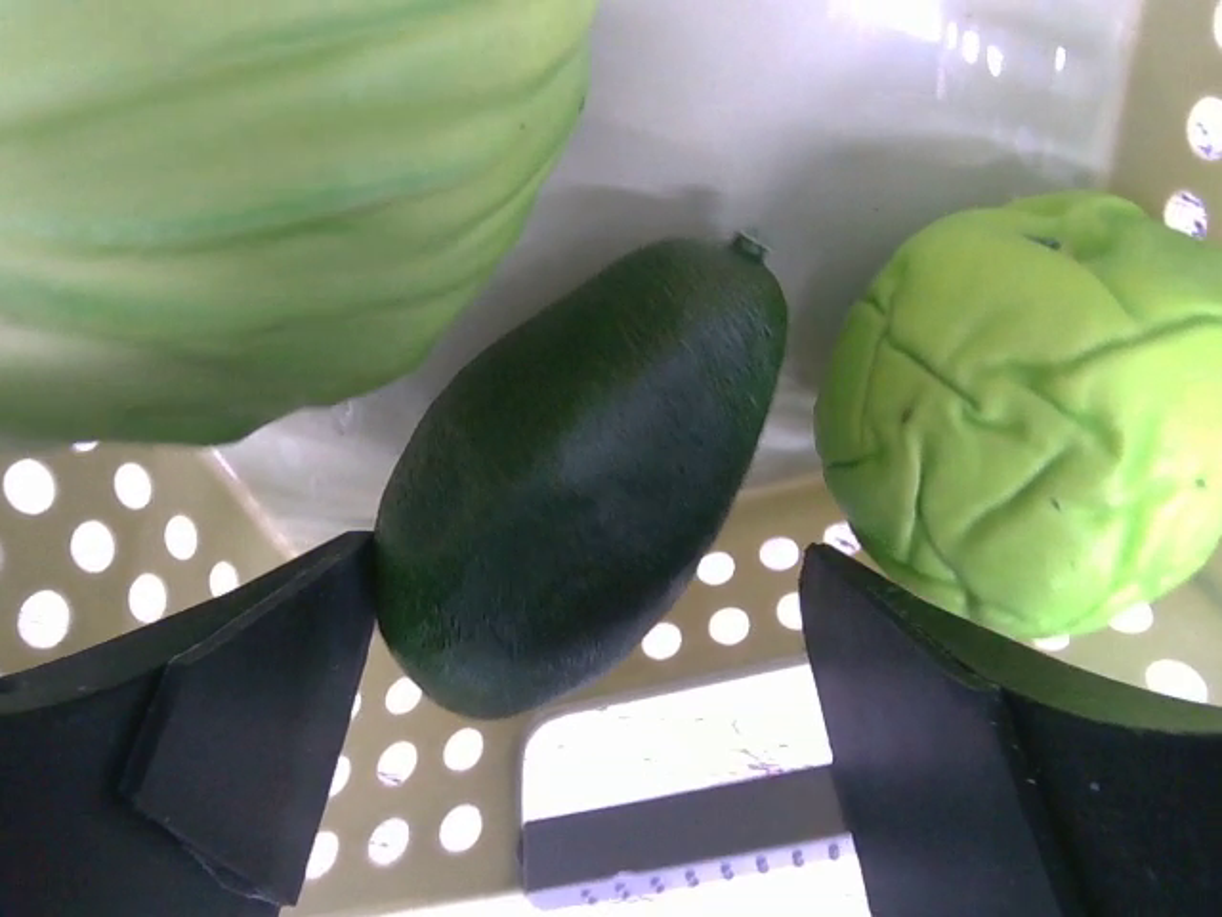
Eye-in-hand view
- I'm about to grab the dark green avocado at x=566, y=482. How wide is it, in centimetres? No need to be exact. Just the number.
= 5
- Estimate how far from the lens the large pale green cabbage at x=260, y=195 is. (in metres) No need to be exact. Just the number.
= 0.05
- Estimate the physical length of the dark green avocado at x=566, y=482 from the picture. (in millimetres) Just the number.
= 91
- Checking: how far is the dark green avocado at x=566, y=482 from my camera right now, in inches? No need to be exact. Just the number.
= 4
